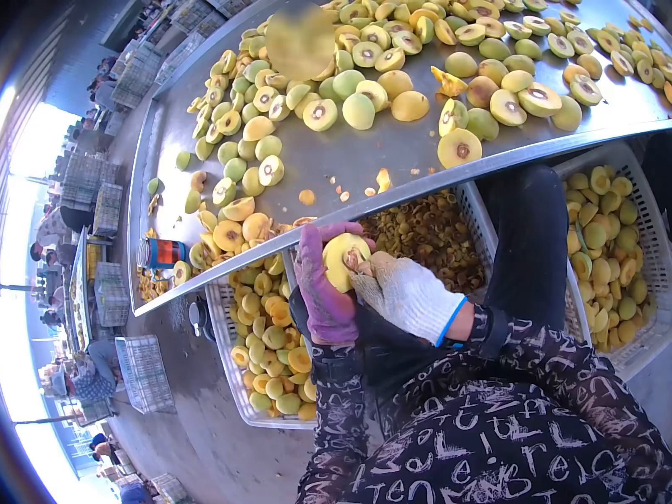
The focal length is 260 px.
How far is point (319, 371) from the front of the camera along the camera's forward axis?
0.297m

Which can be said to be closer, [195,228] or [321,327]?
[321,327]

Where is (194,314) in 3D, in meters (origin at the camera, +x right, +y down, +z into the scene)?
(-0.476, 0.200, 0.744)

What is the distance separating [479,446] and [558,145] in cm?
37.4

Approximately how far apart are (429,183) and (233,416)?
4.193 feet

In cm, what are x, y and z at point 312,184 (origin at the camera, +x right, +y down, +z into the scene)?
(-4.3, -12.0, 44.9)

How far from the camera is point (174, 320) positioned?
1190mm

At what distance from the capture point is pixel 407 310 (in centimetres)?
24.5

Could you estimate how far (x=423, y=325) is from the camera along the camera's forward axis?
23.9cm

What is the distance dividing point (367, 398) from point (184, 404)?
1.437 m

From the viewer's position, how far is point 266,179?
0.465 m

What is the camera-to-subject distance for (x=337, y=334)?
0.934 feet

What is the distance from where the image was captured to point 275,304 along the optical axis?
672 mm

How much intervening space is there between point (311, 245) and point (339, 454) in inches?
10.12

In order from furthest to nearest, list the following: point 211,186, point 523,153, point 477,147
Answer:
1. point 211,186
2. point 477,147
3. point 523,153

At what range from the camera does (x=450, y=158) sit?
0.322 m

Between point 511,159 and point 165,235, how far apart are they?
0.855 meters

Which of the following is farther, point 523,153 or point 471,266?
point 471,266

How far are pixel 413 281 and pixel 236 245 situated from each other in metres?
0.375

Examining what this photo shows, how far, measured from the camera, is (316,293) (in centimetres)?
27.1

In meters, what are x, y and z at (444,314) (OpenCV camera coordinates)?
(0.105, 0.061, 0.229)

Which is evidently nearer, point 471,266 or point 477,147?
point 477,147

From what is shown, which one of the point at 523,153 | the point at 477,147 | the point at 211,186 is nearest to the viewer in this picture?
the point at 523,153
